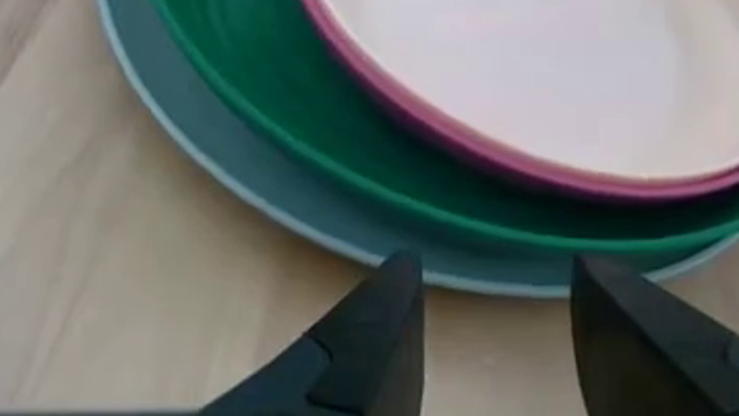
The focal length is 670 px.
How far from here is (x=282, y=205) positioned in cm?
17.4

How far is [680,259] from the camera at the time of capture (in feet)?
0.596

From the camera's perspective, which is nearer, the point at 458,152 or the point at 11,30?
the point at 458,152

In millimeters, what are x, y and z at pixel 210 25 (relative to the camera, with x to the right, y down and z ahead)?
(-48, -55, 207)

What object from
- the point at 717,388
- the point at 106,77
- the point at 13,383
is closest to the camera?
the point at 717,388

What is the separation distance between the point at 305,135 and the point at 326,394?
5.40 inches

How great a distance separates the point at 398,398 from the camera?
0.074 metres

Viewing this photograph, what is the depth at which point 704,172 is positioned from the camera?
0.179 meters

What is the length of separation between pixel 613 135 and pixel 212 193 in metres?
0.123

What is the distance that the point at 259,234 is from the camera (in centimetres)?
19.1

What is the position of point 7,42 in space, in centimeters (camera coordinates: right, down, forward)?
(-11.0, -5.1, 21.2)

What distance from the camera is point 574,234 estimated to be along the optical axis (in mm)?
180

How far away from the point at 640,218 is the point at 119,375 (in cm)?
14.1

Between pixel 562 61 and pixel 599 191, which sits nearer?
pixel 599 191

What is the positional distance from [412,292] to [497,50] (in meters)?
0.153

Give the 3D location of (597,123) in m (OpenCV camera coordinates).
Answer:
(0.073, -0.027, 0.208)

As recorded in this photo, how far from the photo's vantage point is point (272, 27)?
0.218 meters

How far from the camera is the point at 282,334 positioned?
177mm

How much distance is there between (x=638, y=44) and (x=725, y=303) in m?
0.095

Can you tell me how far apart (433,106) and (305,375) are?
0.119 m

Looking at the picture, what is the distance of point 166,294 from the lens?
0.177m

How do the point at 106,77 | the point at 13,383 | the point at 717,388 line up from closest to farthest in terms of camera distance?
the point at 717,388 → the point at 13,383 → the point at 106,77

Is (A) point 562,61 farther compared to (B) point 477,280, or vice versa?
(A) point 562,61
